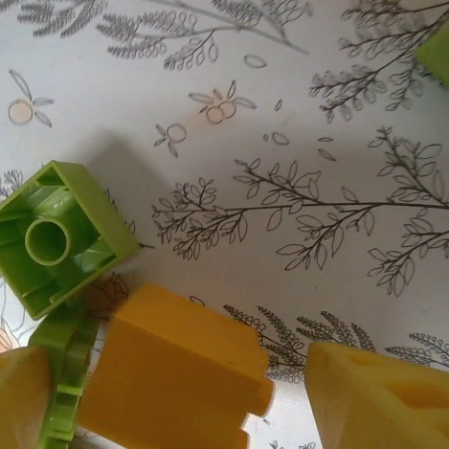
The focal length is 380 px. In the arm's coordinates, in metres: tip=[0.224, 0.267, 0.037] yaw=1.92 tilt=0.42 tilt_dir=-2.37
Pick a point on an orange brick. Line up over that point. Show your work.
Orange brick: pixel (180, 359)
Spot straight below the gripper: (178, 361)
Error right in the picture ~ 0.002 m
Error up in the picture ~ 0.002 m
Picture right, in the arm's axes = (cos(yaw), sin(yaw)) = (cos(1.92), sin(1.92)) = (-0.342, 0.940)
Picture up, in the arm's axes = (-sin(yaw), cos(yaw)) = (-0.940, -0.342)
Move = error right * picture right + error up * picture up = 0.002 * (-0.342, 0.940) + 0.002 * (-0.940, -0.342) = (-0.003, 0.001) m
Target = tip + move = (0.224, 0.267) + (-0.003, 0.001) = (0.221, 0.268) m
Distance to move = sqrt((-0.003)**2 + 0.001**2) = 0.003 m
Lined up already (within 0.02 m)? 0.003 < 0.02, so yes
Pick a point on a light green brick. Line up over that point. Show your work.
Light green brick: pixel (51, 239)
Spot straight below the gripper: (178, 361)
Error right in the picture ~ -0.037 m
Error up in the picture ~ 0.029 m
Picture right, in the arm's axes = (cos(yaw), sin(yaw)) = (cos(1.92), sin(1.92)) = (-0.342, 0.940)
Picture up, in the arm's axes = (-sin(yaw), cos(yaw)) = (-0.940, -0.342)
Move = error right * picture right + error up * picture up = -0.037 * (-0.342, 0.940) + 0.029 * (-0.940, -0.342) = (-0.015, -0.045) m
Target = tip + move = (0.224, 0.267) + (-0.015, -0.045) = (0.209, 0.222) m
Distance to move = sqrt((-0.015)**2 + (-0.045)**2) = 0.047 m
Lined up already (within 0.02 m)? 0.047 >= 0.02, so no
